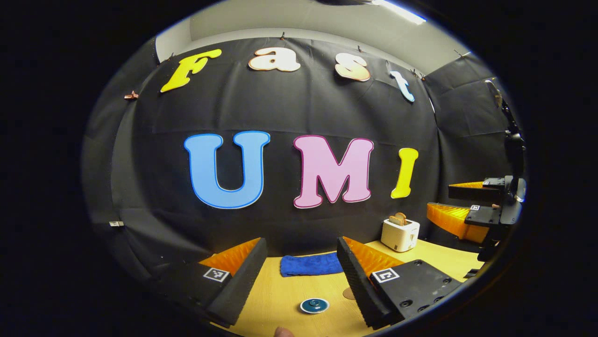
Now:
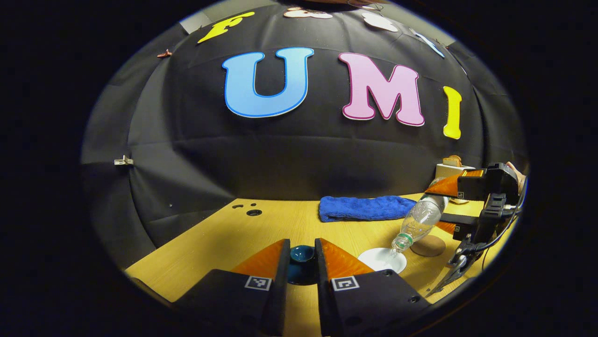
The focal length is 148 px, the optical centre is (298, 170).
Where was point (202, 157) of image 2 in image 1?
[180, 226]
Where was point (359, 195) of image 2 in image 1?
[313, 251]
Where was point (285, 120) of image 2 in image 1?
[245, 209]
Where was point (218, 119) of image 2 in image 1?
[189, 199]
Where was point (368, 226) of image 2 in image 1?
[316, 279]
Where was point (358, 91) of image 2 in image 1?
[308, 181]
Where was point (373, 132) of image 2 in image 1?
[321, 212]
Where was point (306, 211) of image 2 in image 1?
[271, 267]
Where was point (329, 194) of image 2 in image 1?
[289, 253]
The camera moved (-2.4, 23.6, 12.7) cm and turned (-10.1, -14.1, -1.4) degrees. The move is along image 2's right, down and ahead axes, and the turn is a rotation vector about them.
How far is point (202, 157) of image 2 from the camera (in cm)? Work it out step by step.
Same point in image 1: (180, 226)
Lens distortion: too large to triangulate
Estimated depth ~ 48.9 cm
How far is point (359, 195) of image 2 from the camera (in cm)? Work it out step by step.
Same point in image 1: (313, 251)
Lens distortion: too large to triangulate
Estimated depth ~ 51.6 cm
